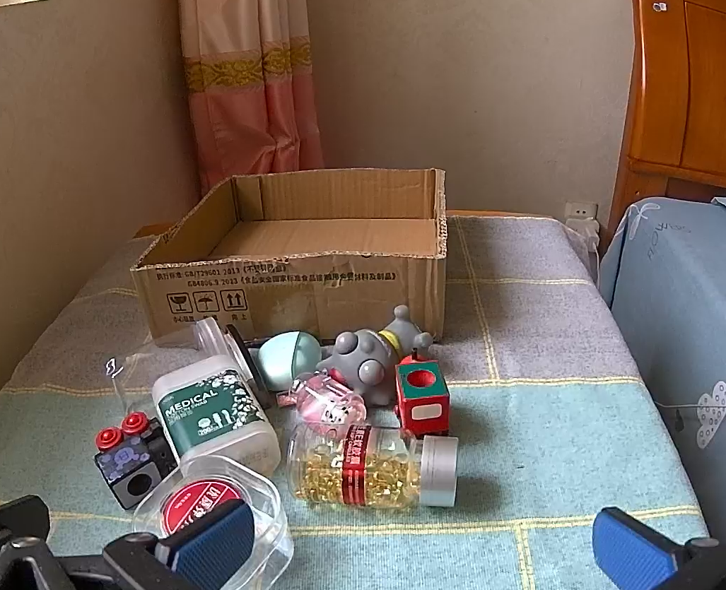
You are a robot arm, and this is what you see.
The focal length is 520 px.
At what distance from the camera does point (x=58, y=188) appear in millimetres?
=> Approx. 577 mm
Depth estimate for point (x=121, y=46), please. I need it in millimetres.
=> Approx. 684 mm
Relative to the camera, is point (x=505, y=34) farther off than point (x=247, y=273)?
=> Yep
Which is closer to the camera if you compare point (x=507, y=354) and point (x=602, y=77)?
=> Point (x=507, y=354)
